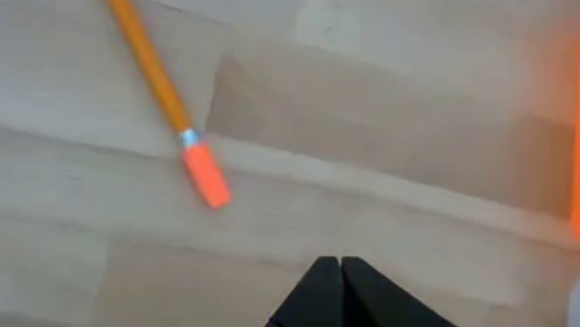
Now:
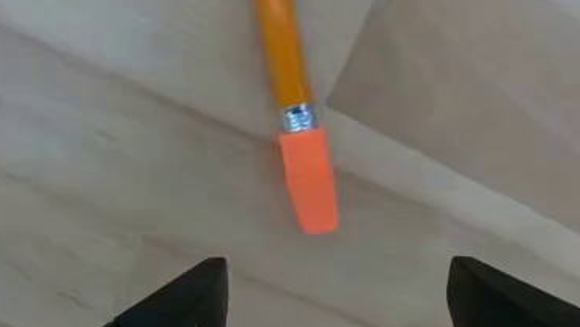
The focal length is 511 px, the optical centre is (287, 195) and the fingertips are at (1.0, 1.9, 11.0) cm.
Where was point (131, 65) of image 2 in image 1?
[84, 134]
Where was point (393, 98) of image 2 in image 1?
[247, 122]
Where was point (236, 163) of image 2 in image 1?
[159, 177]
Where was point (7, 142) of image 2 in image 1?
[13, 195]
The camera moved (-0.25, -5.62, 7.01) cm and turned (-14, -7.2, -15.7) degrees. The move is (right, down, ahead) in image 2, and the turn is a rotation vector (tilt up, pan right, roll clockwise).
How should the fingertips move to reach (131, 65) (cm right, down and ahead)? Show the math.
Match in image 1: (84, 134)
Lens distortion: small
Without the rotation = (84, 134) rotated by (14, 7.2, 15.7) degrees = (185, -40)
Disparity in y = -40 - 65 = -105 px
Pixels from centre = -40 - 195 = -235 px
Depth = (focal length · move down - pixels from centre · move ahead) / disparity = (511 · (-5.62) - (-235) · 7.01) / (-105) = (-2871.82 - (-1647.35)) / (-105) = -1224.47 / (-105) = 11.7 cm
Right of the camera = (x - centre x) · depth / focal length = (131 - 287) · 11.7 / 511 = -3.6 cm
Down from the camera = (y - centre y) · depth / focal length = (65 - 195) · 11.7 / 511 = -3.0 cm
Offset = (right, down, depth) - fingertips = (-3.6, -3.0, 11.7) - (1.0, 1.9, 11.0) = (-4.6, -4.9, 0.7) cm
Would closing now pinch that exact spot? no
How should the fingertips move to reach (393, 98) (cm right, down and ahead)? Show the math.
Match in image 1: (247, 122)
Lens distortion: small
Without the rotation = (247, 122) rotated by (14, 7.2, 15.7) degrees = (351, -11)
Disparity in y = -11 - 98 = -109 px
Pixels from centre = -11 - 195 = -206 px
Depth = (focal length · move down - pixels from centre · move ahead) / disparity = (511 · (-5.62) - (-206) · 7.01) / (-109) = (-2871.82 - (-1444.06)) / (-109) = -1427.76 / (-109) = 13.1 cm
Right of the camera = (x - centre x) · depth / focal length = (393 - 287) · 13.1 / 511 = 2.7 cm
Down from the camera = (y - centre y) · depth / focal length = (98 - 195) · 13.1 / 511 = -2.5 cm
Offset = (right, down, depth) - fingertips = (2.7, -2.5, 13.1) - (1.0, 1.9, 11.0) = (1.7, -4.4, 2.1) cm
Would closing now pinch that exact spot? no
